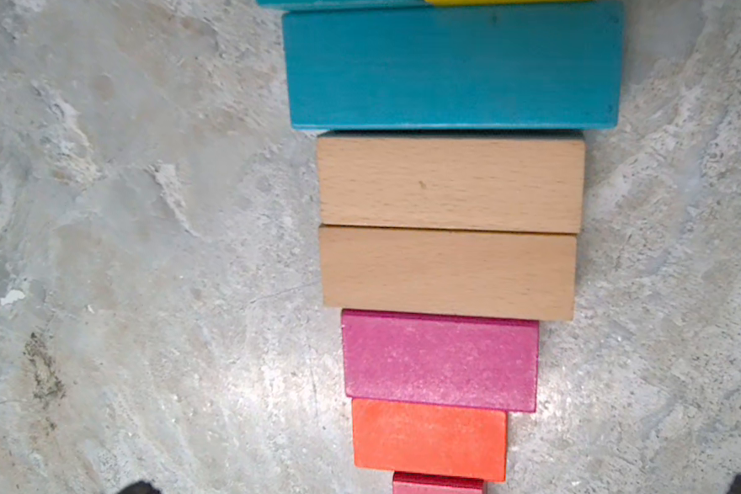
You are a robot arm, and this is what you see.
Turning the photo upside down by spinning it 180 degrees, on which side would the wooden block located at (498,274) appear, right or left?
Left
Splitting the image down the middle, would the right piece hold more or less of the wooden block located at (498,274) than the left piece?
More
